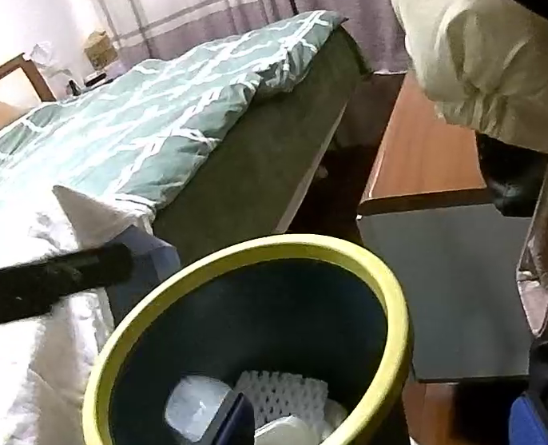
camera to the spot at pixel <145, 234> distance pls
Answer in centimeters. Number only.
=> 63.5
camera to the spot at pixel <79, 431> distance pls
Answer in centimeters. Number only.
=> 31.0
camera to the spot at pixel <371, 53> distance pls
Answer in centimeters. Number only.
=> 280.6
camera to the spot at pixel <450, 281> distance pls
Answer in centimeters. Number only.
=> 65.7
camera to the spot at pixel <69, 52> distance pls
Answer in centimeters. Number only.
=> 335.8
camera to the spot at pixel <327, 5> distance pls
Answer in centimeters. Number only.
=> 276.3
